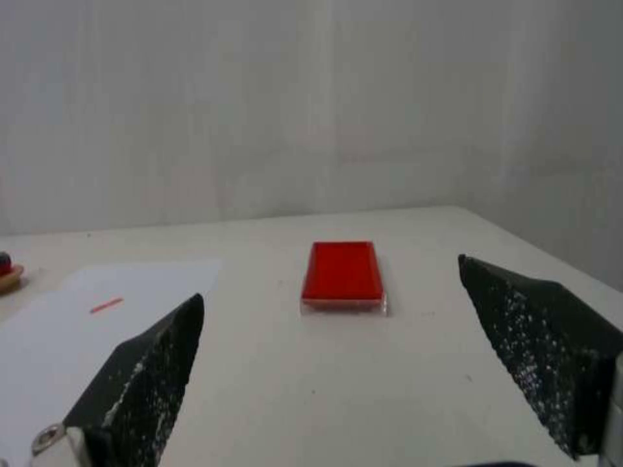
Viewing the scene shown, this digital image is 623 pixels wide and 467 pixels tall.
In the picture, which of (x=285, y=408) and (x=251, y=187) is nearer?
(x=285, y=408)

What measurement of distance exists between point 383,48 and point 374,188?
19.5 cm

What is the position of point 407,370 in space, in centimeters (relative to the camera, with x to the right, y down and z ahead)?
(7.9, 8.4, 26.0)

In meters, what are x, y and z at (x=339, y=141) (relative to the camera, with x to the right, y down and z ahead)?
(0.053, -0.136, 0.602)

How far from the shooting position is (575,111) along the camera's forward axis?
614mm

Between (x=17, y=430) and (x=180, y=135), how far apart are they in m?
0.433

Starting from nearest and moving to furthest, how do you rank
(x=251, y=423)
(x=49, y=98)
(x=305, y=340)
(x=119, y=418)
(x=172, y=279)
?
(x=119, y=418) < (x=251, y=423) < (x=305, y=340) < (x=172, y=279) < (x=49, y=98)

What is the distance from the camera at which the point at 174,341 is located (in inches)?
3.84

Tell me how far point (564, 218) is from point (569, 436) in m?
0.733

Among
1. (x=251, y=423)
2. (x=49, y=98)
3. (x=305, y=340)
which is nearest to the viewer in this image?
(x=251, y=423)

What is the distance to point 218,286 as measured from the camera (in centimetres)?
39.0

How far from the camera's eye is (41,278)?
1.388 feet

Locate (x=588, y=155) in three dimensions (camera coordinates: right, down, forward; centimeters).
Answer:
(55.7, -12.1, 62.7)

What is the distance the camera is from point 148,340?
9.0 cm

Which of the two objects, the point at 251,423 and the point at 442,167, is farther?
the point at 442,167

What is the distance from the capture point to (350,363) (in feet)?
0.889

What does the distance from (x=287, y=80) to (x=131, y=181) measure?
1.063ft

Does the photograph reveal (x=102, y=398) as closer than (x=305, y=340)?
Yes

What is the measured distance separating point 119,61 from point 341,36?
39.1 cm

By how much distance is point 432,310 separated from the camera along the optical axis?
0.331 metres

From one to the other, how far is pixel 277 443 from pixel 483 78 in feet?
2.033

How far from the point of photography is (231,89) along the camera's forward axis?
566 mm

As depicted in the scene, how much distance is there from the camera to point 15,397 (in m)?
0.240
